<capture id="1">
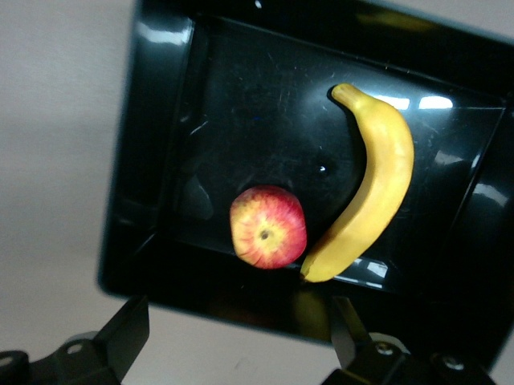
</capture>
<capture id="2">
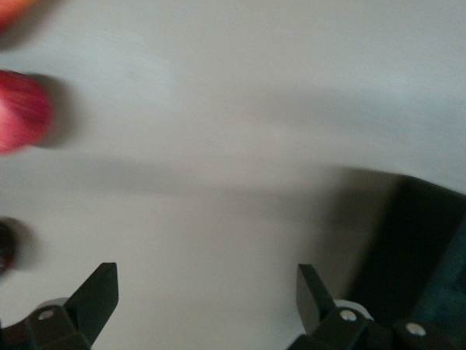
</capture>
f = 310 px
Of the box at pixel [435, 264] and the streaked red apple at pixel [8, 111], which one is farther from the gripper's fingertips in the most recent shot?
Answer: the streaked red apple
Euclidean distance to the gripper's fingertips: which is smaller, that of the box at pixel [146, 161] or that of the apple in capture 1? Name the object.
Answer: the apple
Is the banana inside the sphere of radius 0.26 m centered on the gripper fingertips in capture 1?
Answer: yes
